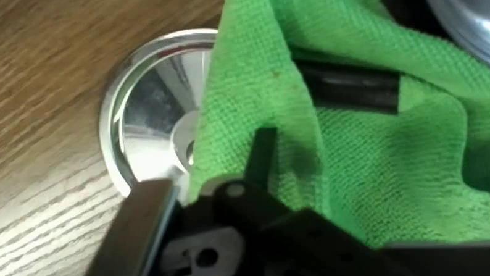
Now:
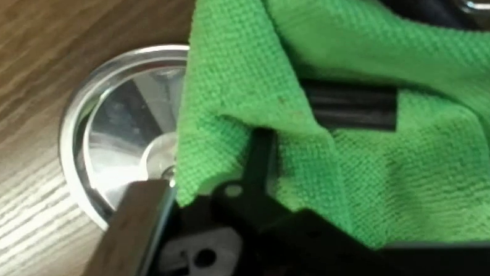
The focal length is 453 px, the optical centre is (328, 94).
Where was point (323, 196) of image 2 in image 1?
hidden
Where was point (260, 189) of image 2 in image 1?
on the gripper
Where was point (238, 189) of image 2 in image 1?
on the gripper
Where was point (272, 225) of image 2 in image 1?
on the gripper
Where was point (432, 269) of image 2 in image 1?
on the gripper
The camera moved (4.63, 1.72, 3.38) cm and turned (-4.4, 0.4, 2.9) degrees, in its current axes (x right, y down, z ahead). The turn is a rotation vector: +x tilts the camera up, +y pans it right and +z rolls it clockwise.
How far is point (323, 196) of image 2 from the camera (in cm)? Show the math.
In image 1: hidden, so can't triangulate
Estimated depth ≈ 15.2 cm
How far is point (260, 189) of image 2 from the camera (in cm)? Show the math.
In image 1: it moves with the camera, so can't triangulate
Estimated depth ≈ 11.6 cm
